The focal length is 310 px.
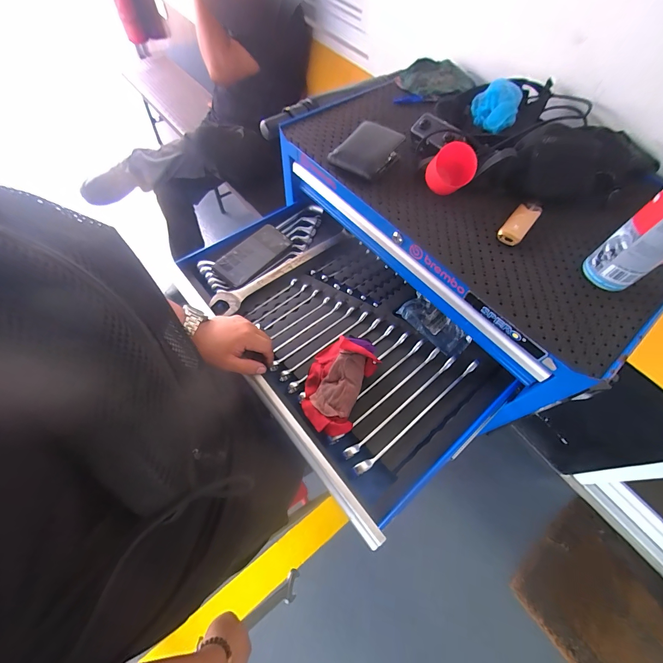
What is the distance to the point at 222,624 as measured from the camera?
0.490m

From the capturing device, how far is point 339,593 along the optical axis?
1198 millimetres

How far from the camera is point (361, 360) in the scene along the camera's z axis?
0.504 m

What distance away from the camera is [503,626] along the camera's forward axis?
105.1 cm

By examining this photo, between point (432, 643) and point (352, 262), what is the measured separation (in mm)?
1336

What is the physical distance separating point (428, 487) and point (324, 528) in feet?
1.580

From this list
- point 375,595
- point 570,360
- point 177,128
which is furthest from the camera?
point 177,128

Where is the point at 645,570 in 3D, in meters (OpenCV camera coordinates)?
(0.988, 0.752, 0.990)

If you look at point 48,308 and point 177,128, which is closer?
point 48,308

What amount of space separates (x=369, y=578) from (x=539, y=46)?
164.0 centimetres

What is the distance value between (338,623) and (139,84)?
289.4 cm

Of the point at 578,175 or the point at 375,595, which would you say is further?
the point at 375,595

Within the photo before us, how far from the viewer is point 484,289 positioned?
443mm

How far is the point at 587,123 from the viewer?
0.547m

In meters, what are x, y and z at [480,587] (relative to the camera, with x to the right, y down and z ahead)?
(0.529, 0.911, 1.118)

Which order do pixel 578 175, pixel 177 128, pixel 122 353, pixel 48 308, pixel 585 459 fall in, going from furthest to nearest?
pixel 177 128
pixel 585 459
pixel 578 175
pixel 122 353
pixel 48 308

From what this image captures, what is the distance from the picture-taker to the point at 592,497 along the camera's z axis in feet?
3.674

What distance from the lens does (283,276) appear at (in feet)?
2.079

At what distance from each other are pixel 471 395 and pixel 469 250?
0.780ft

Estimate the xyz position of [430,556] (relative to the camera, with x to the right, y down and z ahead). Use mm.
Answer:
(383, 874, 1222)

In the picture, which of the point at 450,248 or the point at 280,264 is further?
the point at 280,264

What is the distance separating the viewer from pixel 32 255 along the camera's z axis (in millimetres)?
165

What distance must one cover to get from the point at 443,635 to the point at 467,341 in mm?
1171
